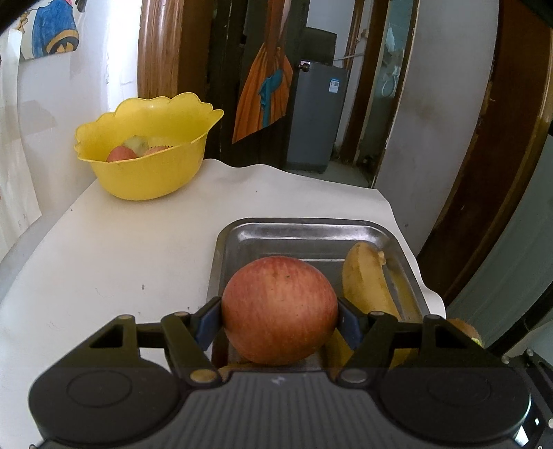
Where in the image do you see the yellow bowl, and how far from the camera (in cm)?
(145, 165), 25.2 cm

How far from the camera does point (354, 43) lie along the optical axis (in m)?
1.618

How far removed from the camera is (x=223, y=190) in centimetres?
36.0

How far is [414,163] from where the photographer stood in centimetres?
110.6

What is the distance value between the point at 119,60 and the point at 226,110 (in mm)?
375

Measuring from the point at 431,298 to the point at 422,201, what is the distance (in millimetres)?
960

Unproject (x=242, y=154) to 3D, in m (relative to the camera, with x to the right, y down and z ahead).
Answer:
(-0.131, -0.299, 0.862)

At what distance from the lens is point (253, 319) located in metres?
0.113

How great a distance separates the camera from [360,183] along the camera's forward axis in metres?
1.952

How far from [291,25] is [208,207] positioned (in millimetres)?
1002

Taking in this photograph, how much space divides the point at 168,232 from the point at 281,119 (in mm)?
1044

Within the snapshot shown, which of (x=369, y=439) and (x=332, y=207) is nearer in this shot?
(x=369, y=439)

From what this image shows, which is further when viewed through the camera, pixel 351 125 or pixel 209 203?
pixel 351 125

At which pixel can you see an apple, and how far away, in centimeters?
[279, 311], 11.2 centimeters

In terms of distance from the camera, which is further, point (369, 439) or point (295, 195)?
point (295, 195)

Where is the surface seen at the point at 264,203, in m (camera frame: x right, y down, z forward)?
(-0.021, -0.050, 0.348)

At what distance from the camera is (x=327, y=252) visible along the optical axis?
0.886ft

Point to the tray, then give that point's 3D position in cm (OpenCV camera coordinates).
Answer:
[297,227], at (1.9, -1.3, 28.4)

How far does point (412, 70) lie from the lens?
1.024 m

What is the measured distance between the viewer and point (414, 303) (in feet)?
0.718
